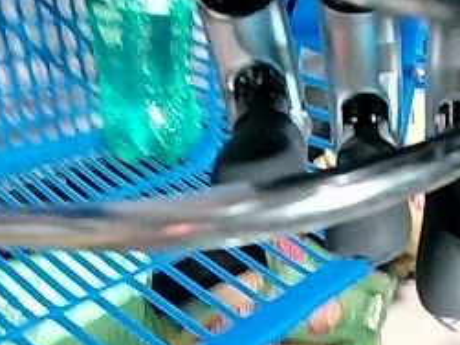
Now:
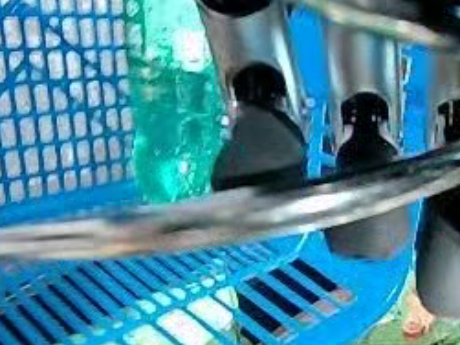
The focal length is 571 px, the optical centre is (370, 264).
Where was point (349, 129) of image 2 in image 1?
on the gripper
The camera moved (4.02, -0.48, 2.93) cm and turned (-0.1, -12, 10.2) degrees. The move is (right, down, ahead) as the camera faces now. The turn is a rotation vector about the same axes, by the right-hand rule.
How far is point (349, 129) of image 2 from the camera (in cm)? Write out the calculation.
Same point in image 1: it moves with the camera, so can't triangulate
Depth by eye ≈ 13.6 cm
